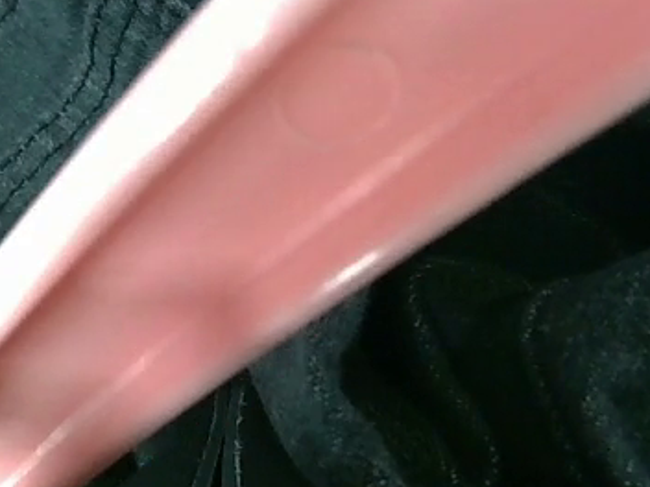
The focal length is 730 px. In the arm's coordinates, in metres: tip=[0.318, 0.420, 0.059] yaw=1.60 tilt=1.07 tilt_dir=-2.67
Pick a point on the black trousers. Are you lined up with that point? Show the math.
Black trousers: pixel (588, 379)
Spot straight below the gripper: (232, 403)
Gap right in the picture ≈ 0.069 m
Gap up in the picture ≈ 0.007 m
Picture right, in the arm's axes = (cos(yaw), sin(yaw)) = (cos(1.60), sin(1.60)) = (-0.029, 1.000)
Picture up, in the arm's axes = (-sin(yaw), cos(yaw)) = (-1.000, -0.029)
Move = gap right × picture right + gap up × picture up = 0.069 × (-0.029, 1.000) + 0.007 × (-1.000, -0.029) = (-0.009, 0.069) m
Goal = tip + move = (0.318, 0.420) + (-0.009, 0.069) = (0.309, 0.489) m
Length of the move = √((-0.009)² + 0.069²) = 0.070 m
Lined up (within 0.02 m)? 0.070 ≥ 0.02, so no
